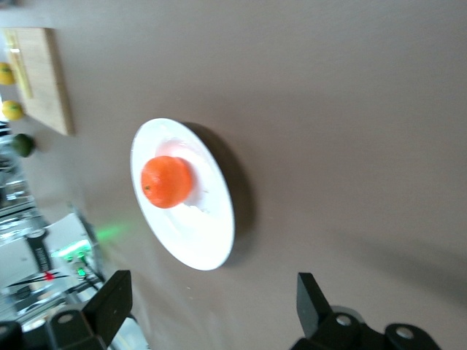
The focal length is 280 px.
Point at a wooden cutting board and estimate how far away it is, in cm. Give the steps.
Position in the image: (33, 52)
Opposite edges: (27, 28), (49, 126)
Span in the image = √((49 - 27)² + (126 - 28)²) = 100 px
True span ≈ 24.0 cm
Distance from the camera = focal length · true span / span in the image = 280 · 24.0 / 100 = 67.2 cm
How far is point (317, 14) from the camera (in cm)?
22.7
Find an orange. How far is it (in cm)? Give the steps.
Position in the image: (166, 175)
Opposite edges: (166, 156), (166, 208)
Span in the image = 208 - 156 = 52 px
True span ≈ 6.9 cm
Distance from the camera = focal length · true span / span in the image = 280 · 6.9 / 52 = 37.2 cm
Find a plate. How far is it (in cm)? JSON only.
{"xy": [195, 230], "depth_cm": 42.7}
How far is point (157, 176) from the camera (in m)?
0.359
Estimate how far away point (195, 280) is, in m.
0.495
